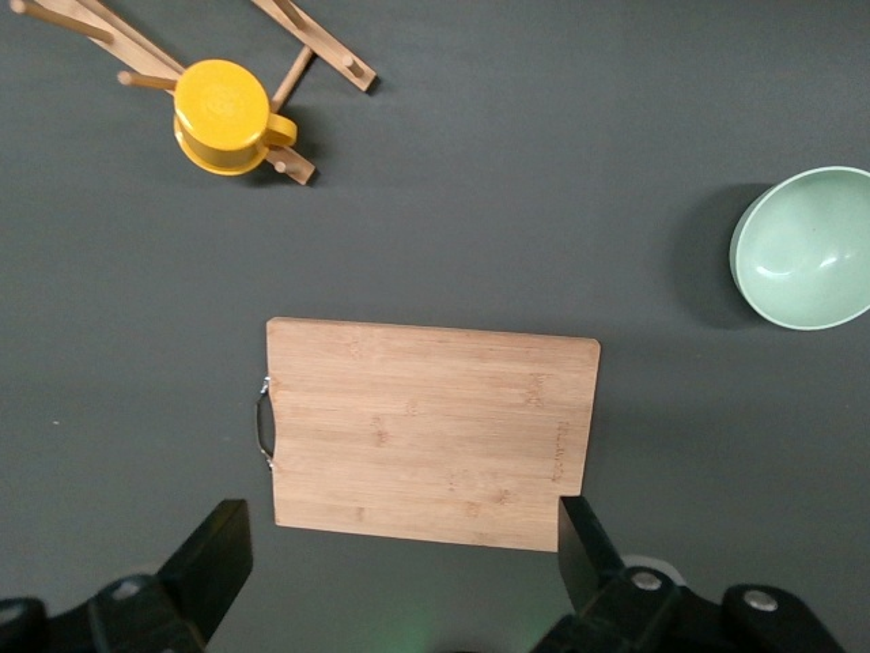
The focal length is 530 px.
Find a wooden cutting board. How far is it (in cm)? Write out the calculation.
Location: (418, 434)
Edges: (276, 424), (586, 446)
Apparent span = sqrt((586 - 276)^2 + (446 - 424)^2) = 311 px
Actual span ≈ 32.3 cm
Depth = focal length * actual span / apparent span = 530 * 32.3 / 311 = 55.0 cm
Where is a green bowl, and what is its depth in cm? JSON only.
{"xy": [802, 238], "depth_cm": 47.7}
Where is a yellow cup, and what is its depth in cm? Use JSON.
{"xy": [227, 128], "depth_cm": 39.4}
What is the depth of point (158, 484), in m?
0.60
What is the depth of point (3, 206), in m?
0.53
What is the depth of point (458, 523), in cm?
57.0
